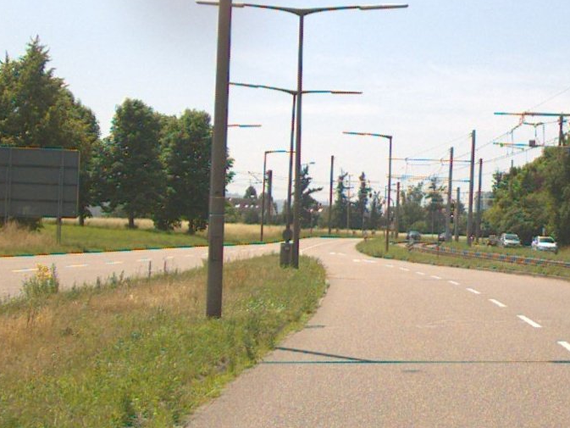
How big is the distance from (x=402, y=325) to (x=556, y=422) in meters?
10.9

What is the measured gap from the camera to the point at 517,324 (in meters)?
21.3

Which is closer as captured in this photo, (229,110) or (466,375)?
(466,375)

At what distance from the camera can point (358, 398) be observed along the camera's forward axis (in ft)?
39.5

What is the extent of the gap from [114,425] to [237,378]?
14.5 ft

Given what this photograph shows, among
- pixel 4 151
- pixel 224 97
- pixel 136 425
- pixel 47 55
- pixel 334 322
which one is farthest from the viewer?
pixel 47 55

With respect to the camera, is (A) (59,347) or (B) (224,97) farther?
(B) (224,97)

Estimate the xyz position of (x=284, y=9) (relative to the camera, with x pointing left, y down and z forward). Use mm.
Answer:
(2, -6778, 47999)

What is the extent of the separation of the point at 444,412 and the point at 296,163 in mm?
36777

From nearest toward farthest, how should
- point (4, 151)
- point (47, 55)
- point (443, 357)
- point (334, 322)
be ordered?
point (443, 357) → point (334, 322) → point (4, 151) → point (47, 55)

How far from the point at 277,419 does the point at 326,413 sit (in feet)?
1.73

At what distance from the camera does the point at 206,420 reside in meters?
10.8

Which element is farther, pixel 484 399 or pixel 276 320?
pixel 276 320

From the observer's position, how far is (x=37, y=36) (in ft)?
238

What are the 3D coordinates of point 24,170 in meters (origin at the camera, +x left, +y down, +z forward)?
(12.38, -1.98, 67.22)

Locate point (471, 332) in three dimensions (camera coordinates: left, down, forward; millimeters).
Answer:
(-2704, 1643, 19700)

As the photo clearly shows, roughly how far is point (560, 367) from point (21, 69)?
59.6 meters

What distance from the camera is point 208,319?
737 inches

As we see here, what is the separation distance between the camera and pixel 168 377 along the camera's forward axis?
1190 cm

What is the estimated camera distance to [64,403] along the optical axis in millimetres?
10012

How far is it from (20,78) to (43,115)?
7.20 ft

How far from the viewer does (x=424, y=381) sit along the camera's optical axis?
13.3 meters

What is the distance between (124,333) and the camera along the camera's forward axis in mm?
16287
